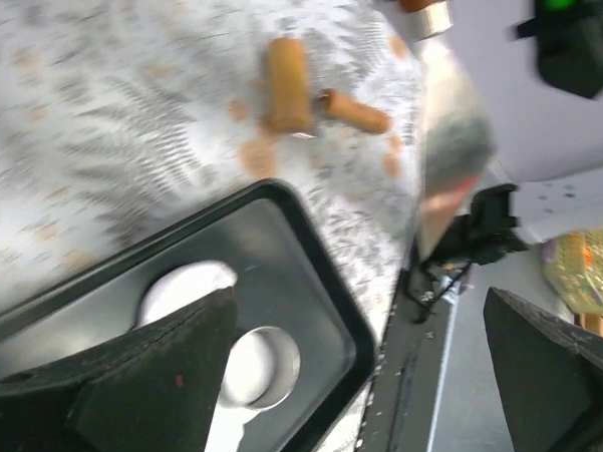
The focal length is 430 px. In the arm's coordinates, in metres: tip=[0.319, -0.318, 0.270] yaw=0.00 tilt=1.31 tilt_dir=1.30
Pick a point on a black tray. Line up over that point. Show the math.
Black tray: pixel (251, 233)
Going straight down, the gripper lands at: (121, 347)
Gap right in the image ≈ 0.099 m
Gap up in the image ≈ 0.117 m
Image right, in the arm's axes = (cos(yaw), sin(yaw)) = (cos(0.00), sin(0.00)) = (1.000, 0.000)
Image up, in the arm's axes = (-sin(yaw), cos(yaw)) = (0.000, 1.000)
Move = gap right × image right + gap up × image up = 0.099 × (1.000, 0.000) + 0.117 × (0.000, 1.000) = (0.099, 0.117) m
Goal = tip + move = (0.319, -0.318) + (0.099, 0.117) = (0.418, -0.201) m
Distance to move = √(0.099² + 0.117²) = 0.153 m
Lined up before the move (within 0.02 m)? 0.153 ≥ 0.02, so no
